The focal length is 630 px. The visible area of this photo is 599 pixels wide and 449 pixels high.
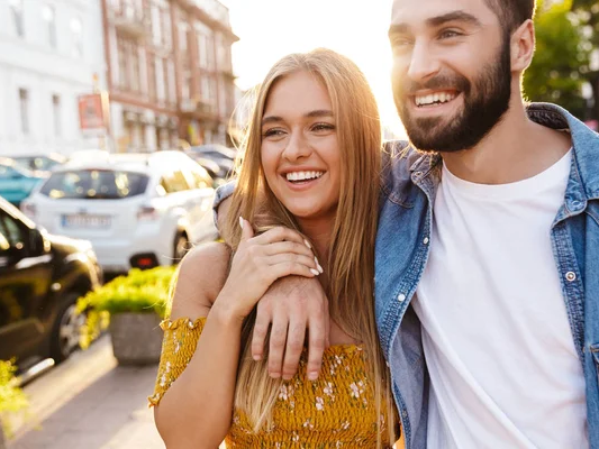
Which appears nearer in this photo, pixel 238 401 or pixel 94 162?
pixel 238 401

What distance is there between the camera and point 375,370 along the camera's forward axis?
2094 mm

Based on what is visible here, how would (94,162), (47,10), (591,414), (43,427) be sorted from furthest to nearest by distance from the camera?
(47,10), (94,162), (43,427), (591,414)

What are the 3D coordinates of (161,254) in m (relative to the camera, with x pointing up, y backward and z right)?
(-0.39, -8.12, -1.79)

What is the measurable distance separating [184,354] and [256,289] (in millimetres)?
402

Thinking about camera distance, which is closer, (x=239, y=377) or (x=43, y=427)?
(x=239, y=377)

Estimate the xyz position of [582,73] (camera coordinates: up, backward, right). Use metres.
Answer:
(6.37, -26.48, 11.93)

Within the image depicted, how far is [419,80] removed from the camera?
6.47 feet

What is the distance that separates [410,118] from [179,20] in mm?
42142

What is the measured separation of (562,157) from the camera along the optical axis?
1.95 meters

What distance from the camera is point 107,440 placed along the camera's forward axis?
421 cm

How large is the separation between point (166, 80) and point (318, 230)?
38.8 metres

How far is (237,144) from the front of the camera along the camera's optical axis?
2.98m

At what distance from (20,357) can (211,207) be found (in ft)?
10.2

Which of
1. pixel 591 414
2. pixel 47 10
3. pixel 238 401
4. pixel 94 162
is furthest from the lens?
pixel 47 10

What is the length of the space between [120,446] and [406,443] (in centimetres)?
269

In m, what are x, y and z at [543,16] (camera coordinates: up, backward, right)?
(8.63, -26.04, 10.10)

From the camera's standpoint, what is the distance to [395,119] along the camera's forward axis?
247 centimetres

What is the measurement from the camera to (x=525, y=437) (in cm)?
179

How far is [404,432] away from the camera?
204 cm

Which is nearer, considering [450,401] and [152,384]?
[450,401]

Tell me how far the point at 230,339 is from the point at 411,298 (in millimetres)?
590

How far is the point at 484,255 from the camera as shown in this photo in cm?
191
